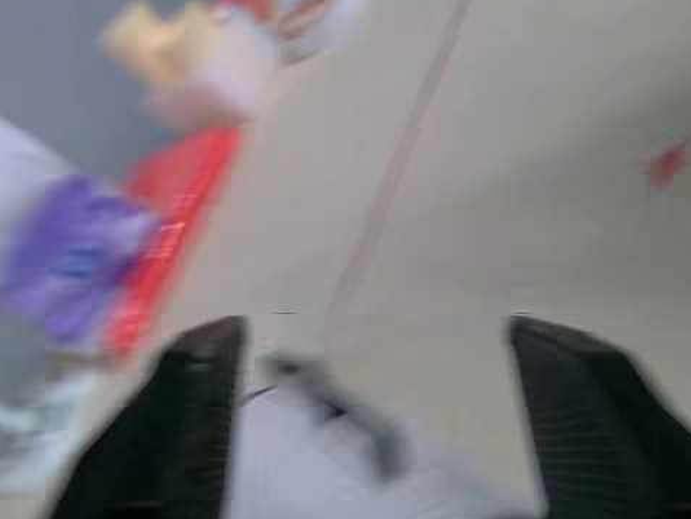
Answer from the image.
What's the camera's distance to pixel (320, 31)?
51 cm.

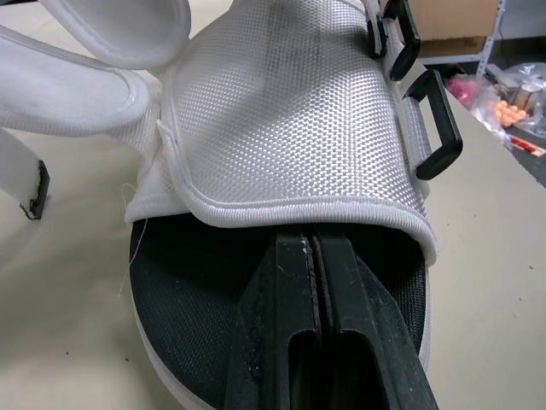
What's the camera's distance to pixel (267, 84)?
11 cm.

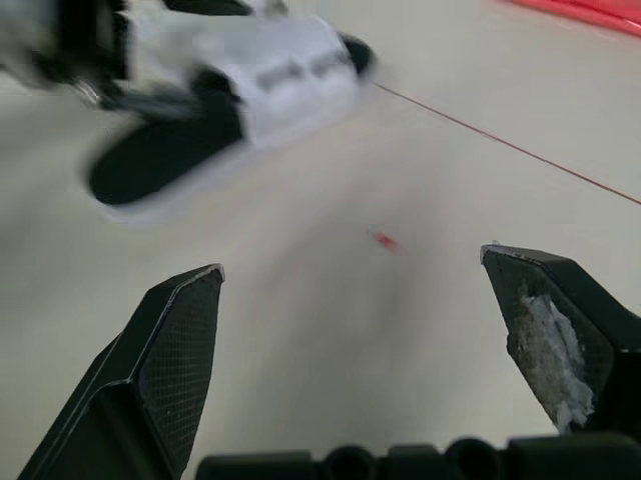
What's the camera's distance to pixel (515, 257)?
9 cm.

